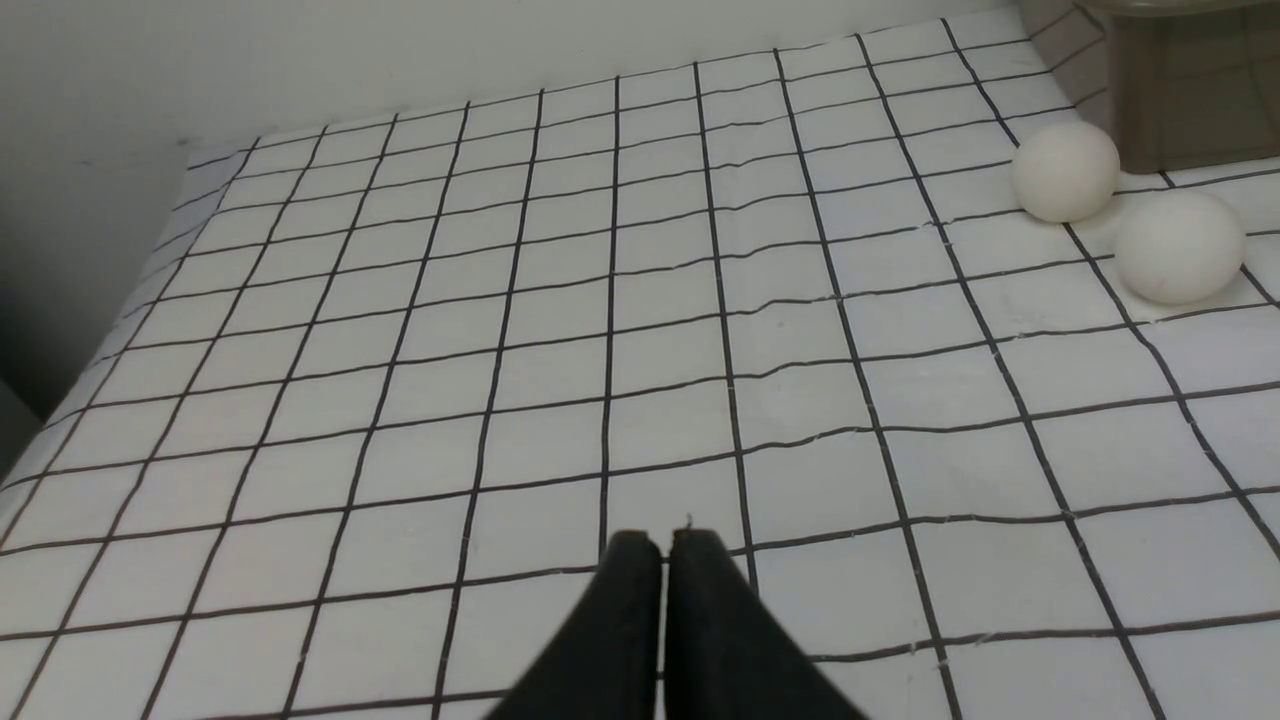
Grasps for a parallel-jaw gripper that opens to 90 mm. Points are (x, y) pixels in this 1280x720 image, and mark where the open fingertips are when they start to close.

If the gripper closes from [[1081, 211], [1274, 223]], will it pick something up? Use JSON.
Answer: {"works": false, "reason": "misses"}

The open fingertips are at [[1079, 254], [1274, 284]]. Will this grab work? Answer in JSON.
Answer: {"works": true}

